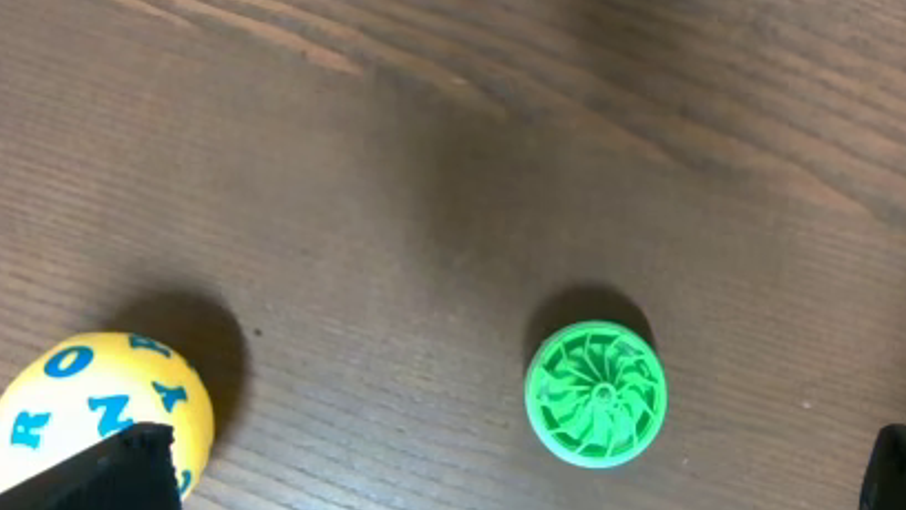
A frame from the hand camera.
### Would the claim 'the yellow ball sits to the left of the green round toy from the camera's view' be accurate?
Yes.

### Leave the leftmost of the two items and take the other. Which one gets taken, the green round toy or the yellow ball?
The green round toy.

